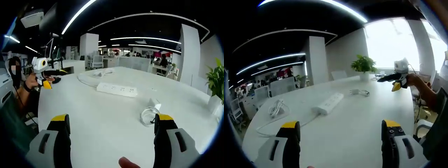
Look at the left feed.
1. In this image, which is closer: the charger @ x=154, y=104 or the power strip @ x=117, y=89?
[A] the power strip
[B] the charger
B
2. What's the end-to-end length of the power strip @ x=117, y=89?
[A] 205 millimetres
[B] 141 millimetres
A
